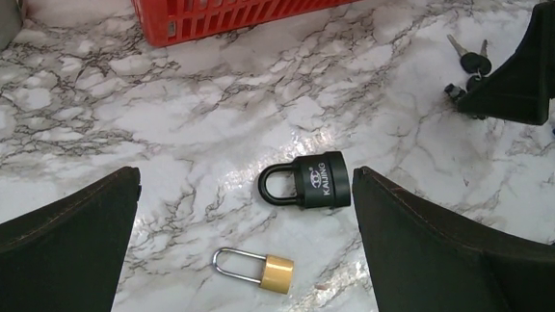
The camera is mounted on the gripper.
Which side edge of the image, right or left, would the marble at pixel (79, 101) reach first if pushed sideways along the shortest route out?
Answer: Left.
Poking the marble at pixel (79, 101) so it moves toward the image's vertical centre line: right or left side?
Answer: Left.
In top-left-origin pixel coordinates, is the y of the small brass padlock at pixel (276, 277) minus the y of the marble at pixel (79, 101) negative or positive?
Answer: Positive.
